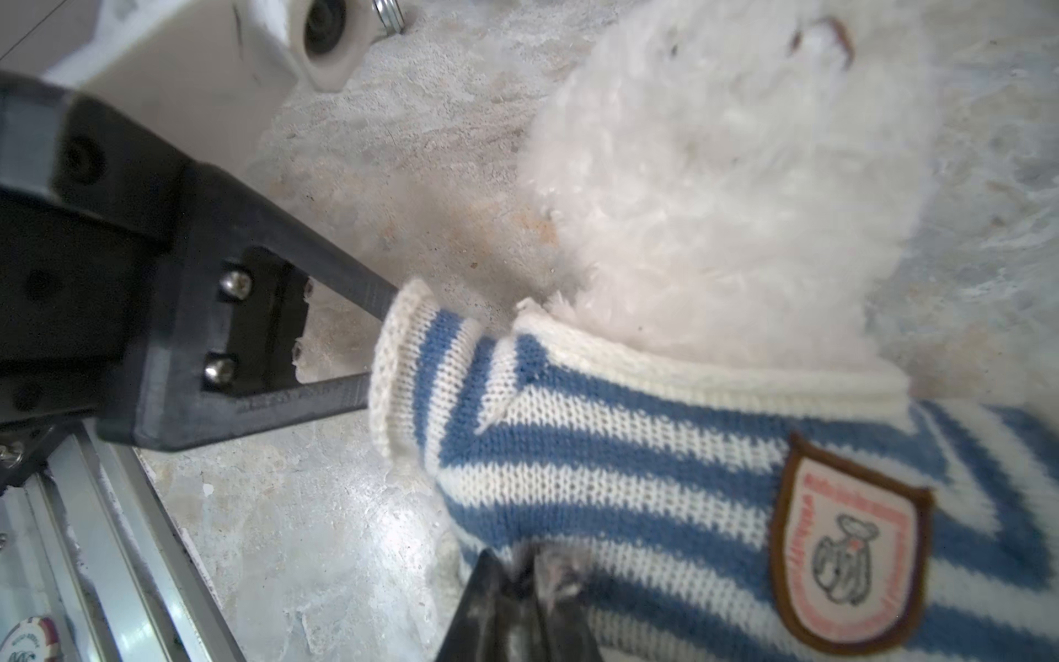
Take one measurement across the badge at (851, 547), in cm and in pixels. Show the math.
Physical span ≈ 3.1 cm
Edge pixels: (770, 538), (928, 556)
Span in the image = √((928 - 770)² + (556 - 538)²) = 159 px
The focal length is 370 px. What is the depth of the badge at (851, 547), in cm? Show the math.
Distance = focal length × physical span / span in the image = 370 × 3.1 / 159 = 7.2 cm
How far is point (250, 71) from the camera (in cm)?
11.1
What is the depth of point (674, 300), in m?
0.09
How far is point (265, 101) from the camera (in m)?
0.12
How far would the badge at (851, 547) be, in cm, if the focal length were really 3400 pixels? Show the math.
Distance = focal length × physical span / span in the image = 3400 × 3.1 / 159 = 66.3 cm
